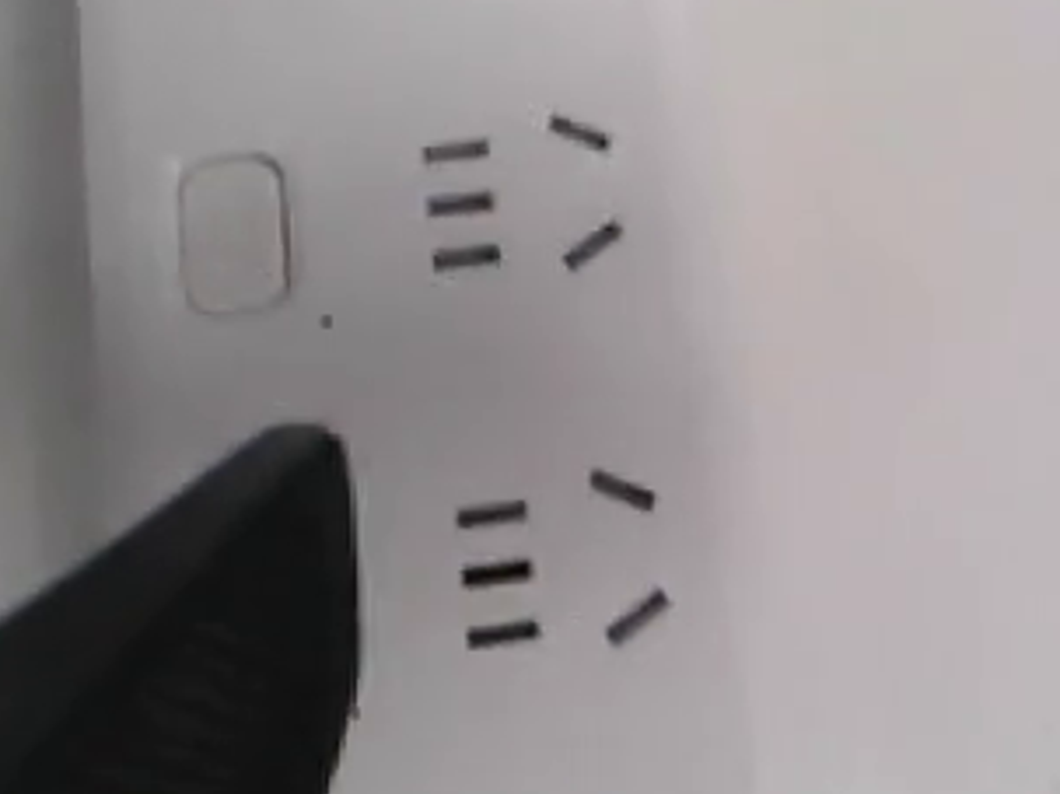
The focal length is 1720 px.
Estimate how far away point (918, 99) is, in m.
0.231
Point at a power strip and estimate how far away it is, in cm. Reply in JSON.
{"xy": [393, 187], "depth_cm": 19.6}
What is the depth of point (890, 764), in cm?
21.0
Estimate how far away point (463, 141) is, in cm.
19.8
